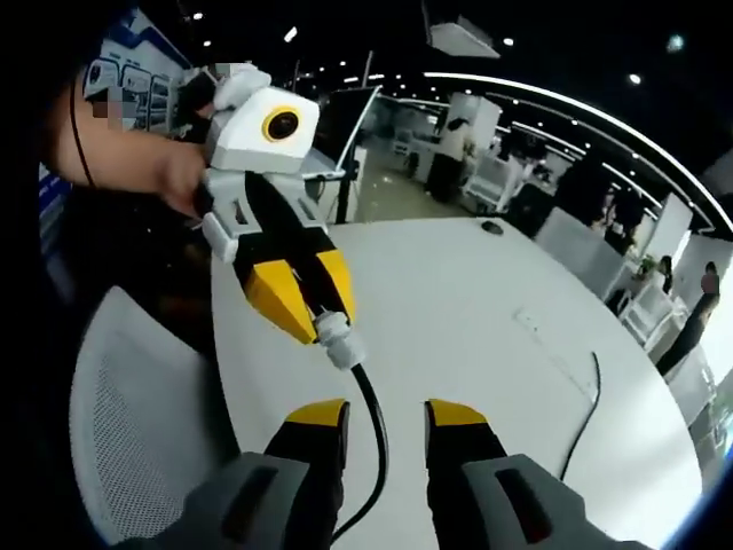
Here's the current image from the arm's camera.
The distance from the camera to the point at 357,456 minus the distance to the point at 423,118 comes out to -424 centimetres.
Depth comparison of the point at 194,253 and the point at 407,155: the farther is the point at 407,155.
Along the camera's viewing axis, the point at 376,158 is 450 centimetres out.
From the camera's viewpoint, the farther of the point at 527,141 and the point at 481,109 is the point at 481,109.
